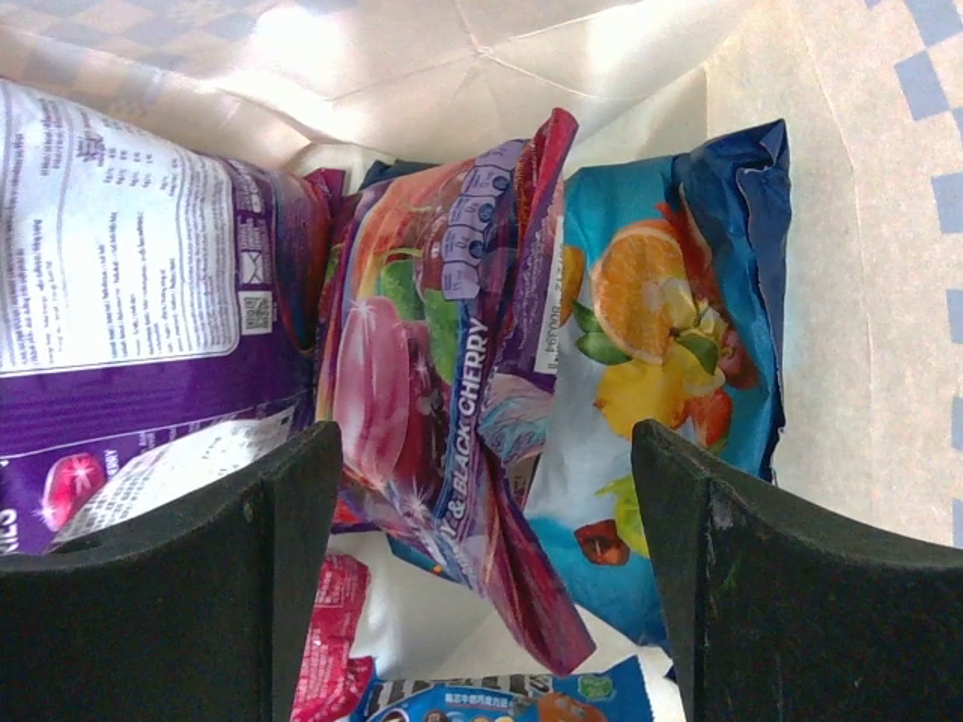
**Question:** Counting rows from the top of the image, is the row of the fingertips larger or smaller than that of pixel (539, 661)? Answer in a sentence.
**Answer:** The row number is smaller for the fingertips.

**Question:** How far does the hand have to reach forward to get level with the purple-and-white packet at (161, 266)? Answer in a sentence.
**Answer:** The approach-axis offset between the TCP and the purple-and-white packet at (161, 266) is 18 mm.

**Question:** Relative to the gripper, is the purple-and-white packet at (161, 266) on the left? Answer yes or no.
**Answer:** yes

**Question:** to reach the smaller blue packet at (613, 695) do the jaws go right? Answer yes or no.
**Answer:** yes

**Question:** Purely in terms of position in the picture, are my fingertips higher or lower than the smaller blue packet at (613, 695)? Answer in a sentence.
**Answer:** In the picture, the fingertips appear higher than the smaller blue packet at (613, 695).

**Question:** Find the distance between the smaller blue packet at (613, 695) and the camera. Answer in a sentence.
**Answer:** Relative to the camera, the smaller blue packet at (613, 695) sits at a depth of 244 mm.

